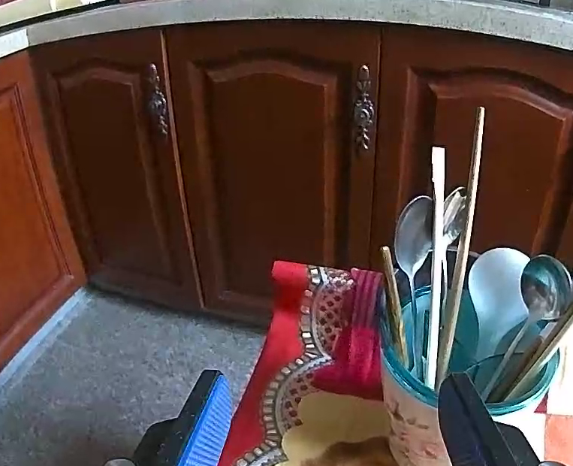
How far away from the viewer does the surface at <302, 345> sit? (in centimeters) roughly 43.1 centimeters
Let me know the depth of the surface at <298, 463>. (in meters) roughly 0.322 meters
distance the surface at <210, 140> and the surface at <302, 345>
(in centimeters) roughly 55.5 centimeters
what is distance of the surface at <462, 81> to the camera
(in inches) roughly 26.1 inches
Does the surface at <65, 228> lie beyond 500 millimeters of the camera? yes
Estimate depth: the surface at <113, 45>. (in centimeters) roughly 83.0 centimeters
